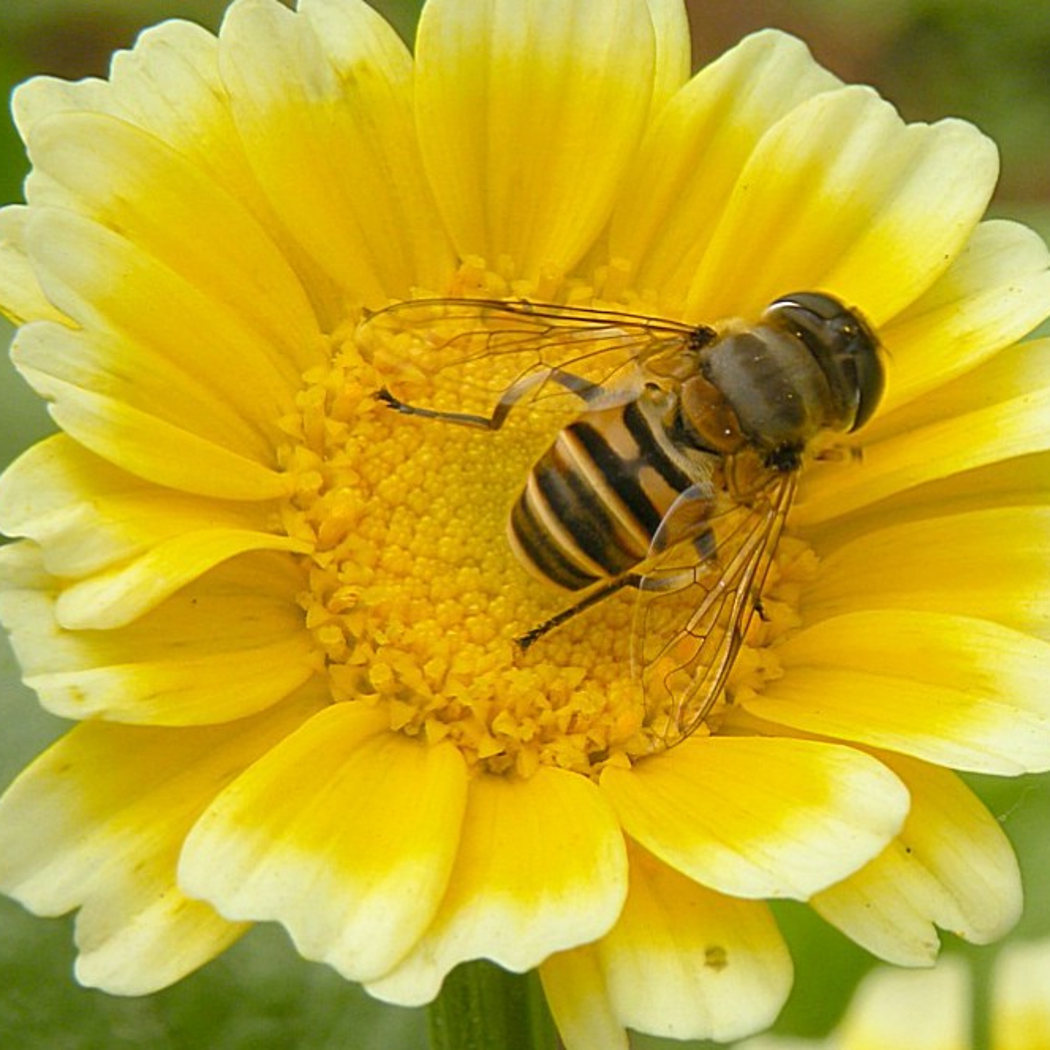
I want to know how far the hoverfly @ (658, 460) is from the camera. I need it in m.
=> 0.117 metres.
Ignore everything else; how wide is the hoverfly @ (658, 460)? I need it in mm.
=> 12 millimetres.
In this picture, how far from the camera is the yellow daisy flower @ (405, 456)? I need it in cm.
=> 11.2 centimetres.
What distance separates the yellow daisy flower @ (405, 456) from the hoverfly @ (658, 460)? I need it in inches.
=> 0.4 inches.
